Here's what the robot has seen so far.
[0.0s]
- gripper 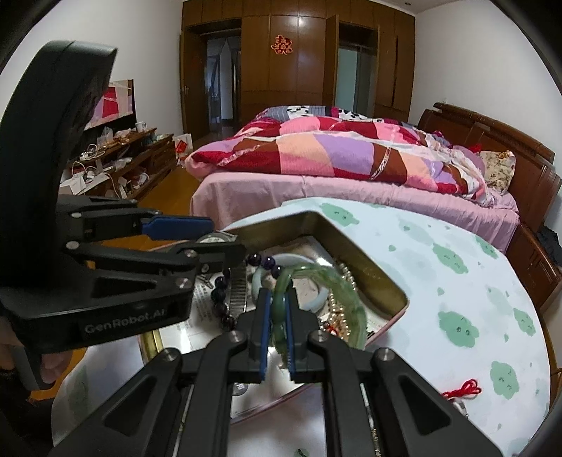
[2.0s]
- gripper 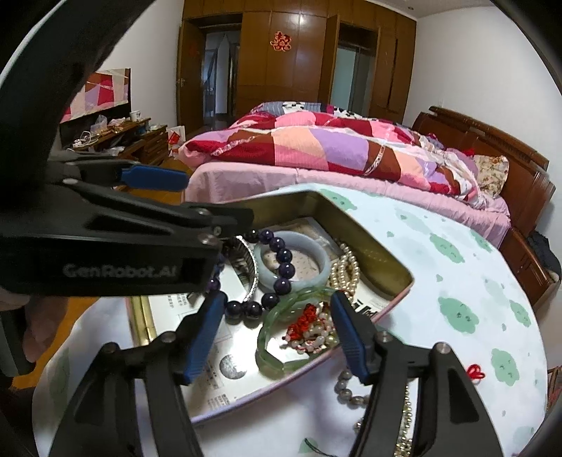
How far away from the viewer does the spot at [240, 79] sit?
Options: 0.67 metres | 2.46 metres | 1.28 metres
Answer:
2.46 metres
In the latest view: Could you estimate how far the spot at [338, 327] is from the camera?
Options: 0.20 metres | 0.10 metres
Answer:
0.10 metres
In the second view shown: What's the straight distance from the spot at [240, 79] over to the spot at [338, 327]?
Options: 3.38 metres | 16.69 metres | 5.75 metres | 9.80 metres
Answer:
3.38 metres
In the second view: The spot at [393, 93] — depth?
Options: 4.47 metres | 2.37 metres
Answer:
2.37 metres
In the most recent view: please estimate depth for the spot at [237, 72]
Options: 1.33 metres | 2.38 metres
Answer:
2.38 metres
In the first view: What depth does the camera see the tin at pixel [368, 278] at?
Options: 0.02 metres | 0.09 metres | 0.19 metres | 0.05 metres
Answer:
0.19 metres
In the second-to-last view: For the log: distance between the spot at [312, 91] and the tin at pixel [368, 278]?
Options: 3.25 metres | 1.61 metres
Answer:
3.25 metres
